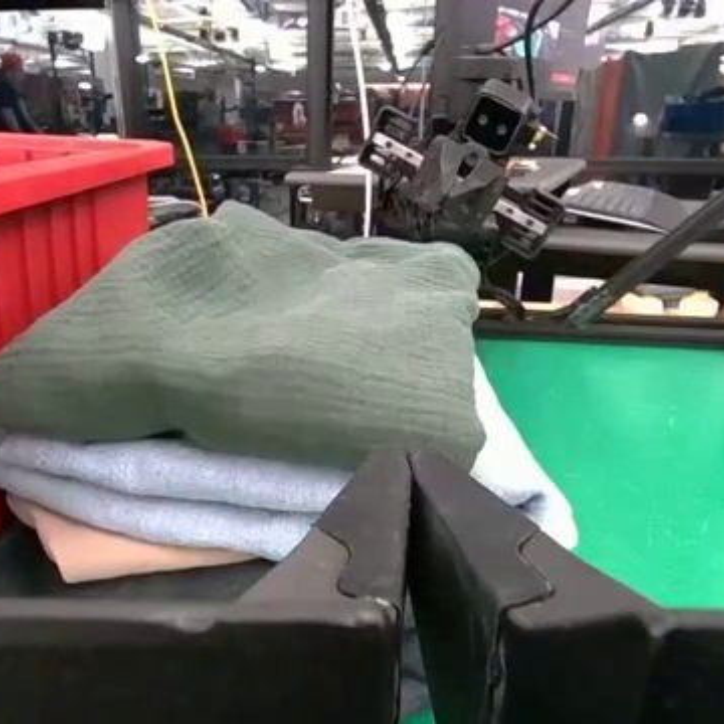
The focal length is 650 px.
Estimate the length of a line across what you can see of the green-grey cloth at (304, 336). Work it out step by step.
True size ≈ 17.7 cm
Endpoints: (49, 312), (474, 352)
Size in pixels = √((474 − 49)² + (352 − 312)²) = 427 px
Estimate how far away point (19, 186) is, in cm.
28.8
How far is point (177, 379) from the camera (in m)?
0.231
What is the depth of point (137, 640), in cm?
3.5
